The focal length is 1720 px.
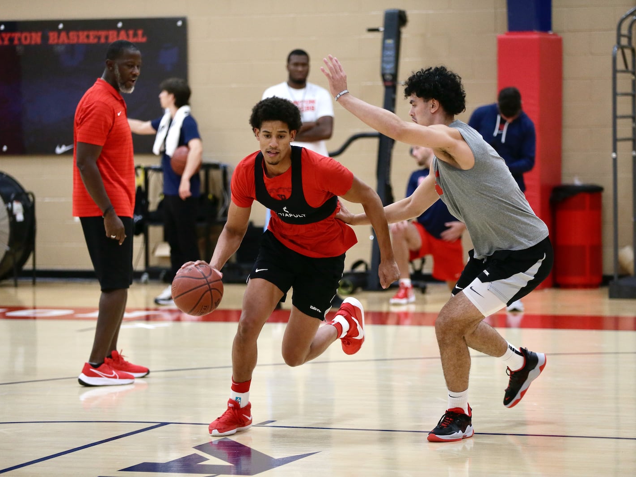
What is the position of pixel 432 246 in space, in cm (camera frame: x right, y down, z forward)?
(99, 7, 1481)

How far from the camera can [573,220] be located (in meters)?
16.3

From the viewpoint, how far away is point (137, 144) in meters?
18.4

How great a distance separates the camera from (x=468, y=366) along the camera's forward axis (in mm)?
6631

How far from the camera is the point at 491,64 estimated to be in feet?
56.1

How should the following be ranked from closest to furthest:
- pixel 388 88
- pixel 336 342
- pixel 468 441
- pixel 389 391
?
1. pixel 468 441
2. pixel 389 391
3. pixel 336 342
4. pixel 388 88

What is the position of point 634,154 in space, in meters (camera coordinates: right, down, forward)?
(2.71, -0.72, 14.71)

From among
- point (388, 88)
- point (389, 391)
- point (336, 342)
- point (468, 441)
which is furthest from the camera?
point (388, 88)

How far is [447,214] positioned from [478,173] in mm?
8225

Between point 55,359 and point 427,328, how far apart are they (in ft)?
9.88

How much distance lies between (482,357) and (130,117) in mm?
9010

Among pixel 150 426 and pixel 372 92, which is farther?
pixel 372 92

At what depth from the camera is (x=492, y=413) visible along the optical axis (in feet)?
24.1

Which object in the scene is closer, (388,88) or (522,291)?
(522,291)

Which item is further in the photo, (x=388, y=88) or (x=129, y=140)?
(x=388, y=88)

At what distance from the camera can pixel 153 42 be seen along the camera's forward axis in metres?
18.3

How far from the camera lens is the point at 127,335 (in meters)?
11.8

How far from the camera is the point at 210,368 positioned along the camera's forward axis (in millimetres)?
9501

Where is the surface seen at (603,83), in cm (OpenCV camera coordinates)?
(280, -152, 1682)

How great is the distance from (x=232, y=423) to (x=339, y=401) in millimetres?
1226

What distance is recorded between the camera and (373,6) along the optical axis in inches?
690

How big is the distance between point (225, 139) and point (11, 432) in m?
11.6

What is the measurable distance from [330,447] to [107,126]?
2779 mm
